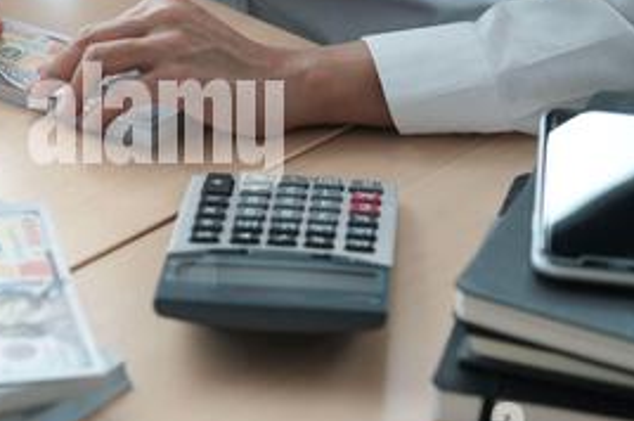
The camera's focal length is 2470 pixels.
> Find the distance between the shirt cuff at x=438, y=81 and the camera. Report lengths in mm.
~1346 mm
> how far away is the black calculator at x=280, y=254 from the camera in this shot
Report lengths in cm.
~120.3 cm
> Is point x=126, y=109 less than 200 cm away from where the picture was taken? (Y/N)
Y
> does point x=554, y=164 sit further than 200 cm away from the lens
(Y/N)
N
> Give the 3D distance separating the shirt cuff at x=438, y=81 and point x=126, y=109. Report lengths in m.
~0.171 m
